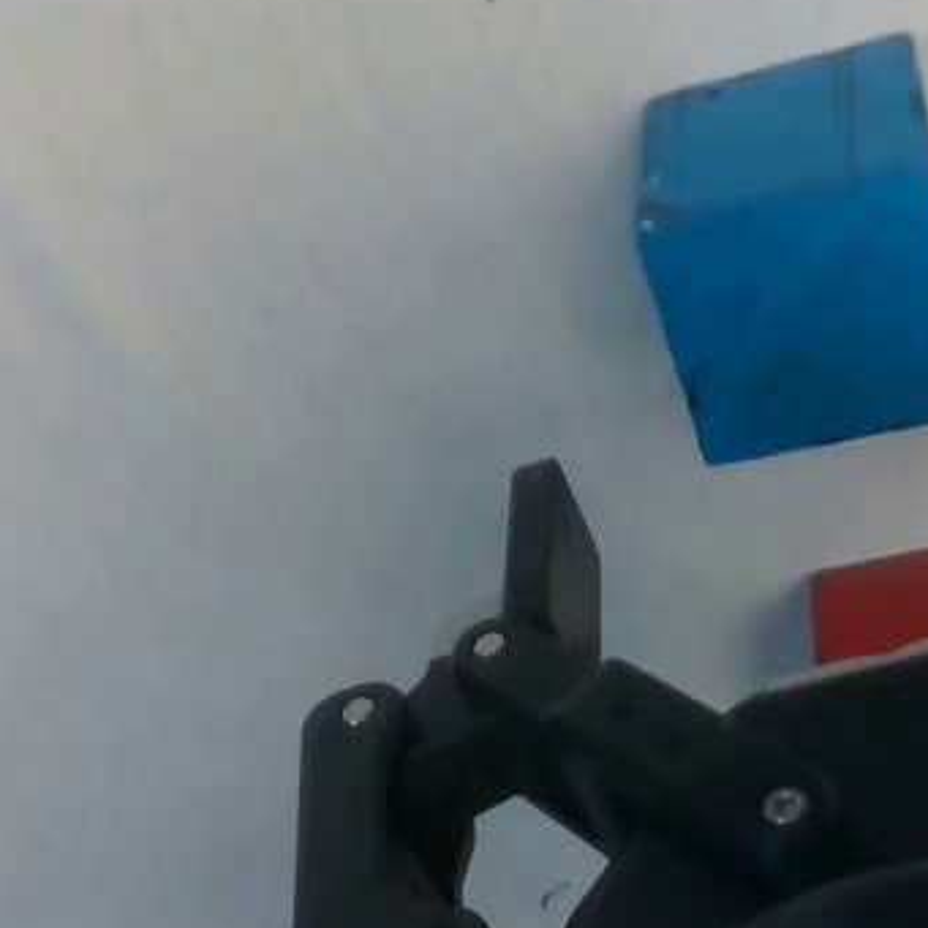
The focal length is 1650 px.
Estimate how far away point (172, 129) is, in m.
0.31
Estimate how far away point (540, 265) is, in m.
0.32
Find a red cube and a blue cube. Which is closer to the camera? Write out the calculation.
Red cube: at (926, 600), depth ≈ 35.7 cm
Blue cube: at (809, 243), depth ≈ 26.1 cm
Comparison: 26.1 < 35.7
Answer: blue cube
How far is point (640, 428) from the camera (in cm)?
34.9
